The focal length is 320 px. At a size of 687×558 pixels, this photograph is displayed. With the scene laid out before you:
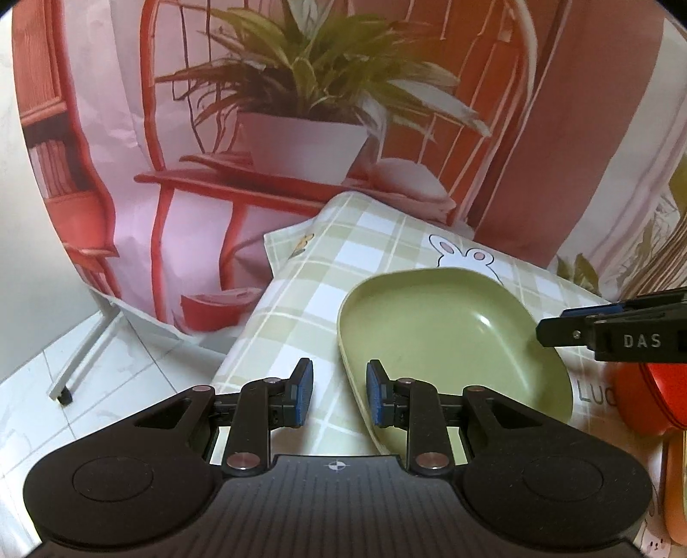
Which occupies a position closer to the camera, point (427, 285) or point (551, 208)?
point (427, 285)

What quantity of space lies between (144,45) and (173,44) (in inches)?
1.57

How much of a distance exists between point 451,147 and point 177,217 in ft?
1.165

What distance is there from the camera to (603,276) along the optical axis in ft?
1.035

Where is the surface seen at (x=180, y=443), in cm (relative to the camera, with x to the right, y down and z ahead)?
(-3.6, 3.5, 6.1)

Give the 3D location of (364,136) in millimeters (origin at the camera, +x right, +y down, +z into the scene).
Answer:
(26, -151, 294)

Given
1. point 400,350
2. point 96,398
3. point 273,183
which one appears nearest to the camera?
point 400,350

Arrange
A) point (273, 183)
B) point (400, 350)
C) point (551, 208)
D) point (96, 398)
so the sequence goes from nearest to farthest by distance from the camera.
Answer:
point (400, 350) < point (551, 208) < point (273, 183) < point (96, 398)

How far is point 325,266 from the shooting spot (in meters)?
0.252

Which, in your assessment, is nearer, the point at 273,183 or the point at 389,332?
the point at 389,332

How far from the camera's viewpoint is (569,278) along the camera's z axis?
340 millimetres

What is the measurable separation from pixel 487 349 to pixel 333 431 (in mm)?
117

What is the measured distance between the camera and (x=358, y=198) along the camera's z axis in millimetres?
343

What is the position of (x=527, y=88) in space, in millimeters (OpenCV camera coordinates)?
(163, -174, 203)

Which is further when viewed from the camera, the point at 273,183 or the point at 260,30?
the point at 273,183

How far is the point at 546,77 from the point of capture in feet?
0.616

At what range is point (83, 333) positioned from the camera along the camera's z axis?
670 millimetres

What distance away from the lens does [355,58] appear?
0.745 ft

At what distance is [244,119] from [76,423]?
2.432ft

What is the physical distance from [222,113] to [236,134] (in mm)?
31

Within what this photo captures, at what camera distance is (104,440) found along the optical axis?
55 millimetres

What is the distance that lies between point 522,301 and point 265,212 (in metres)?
0.313

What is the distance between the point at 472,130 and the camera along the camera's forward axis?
10.11 inches
